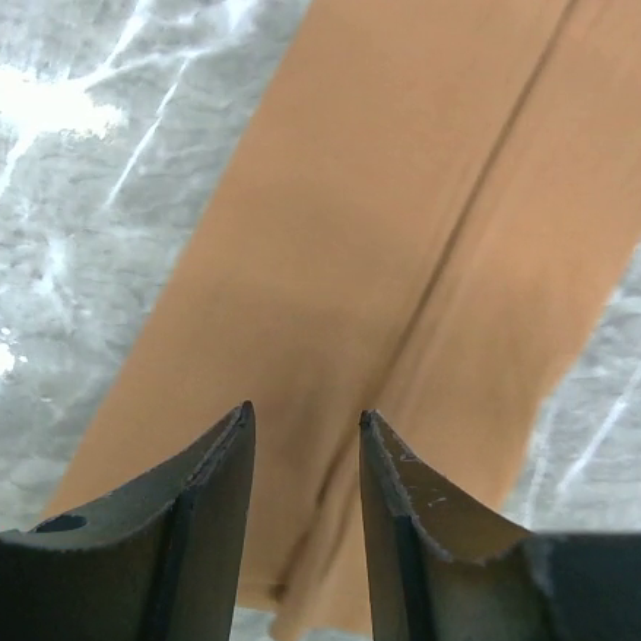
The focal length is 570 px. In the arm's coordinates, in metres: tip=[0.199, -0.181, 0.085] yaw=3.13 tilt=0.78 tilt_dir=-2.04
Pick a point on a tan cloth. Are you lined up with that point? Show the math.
Tan cloth: pixel (434, 205)
Spot straight below the gripper: (234, 361)
Error right in the image ≈ 0.084 m
Error up in the image ≈ 0.061 m
Image right, in the arm's axes = (cos(yaw), sin(yaw)) = (cos(3.13), sin(3.13)) = (-1.000, 0.012)
Image up, in the arm's axes = (-sin(yaw), cos(yaw)) = (-0.012, -1.000)
Move = error right × image right + error up × image up = 0.084 × (-1.000, 0.012) + 0.061 × (-0.012, -1.000) = (-0.085, -0.060) m
New position = tip + move = (0.199, -0.181) + (-0.085, -0.060) = (0.114, -0.241) m
Length of the move = √((-0.085)² + (-0.060)²) = 0.104 m
Lined up (within 0.02 m)? 0.104 ≥ 0.02, so no
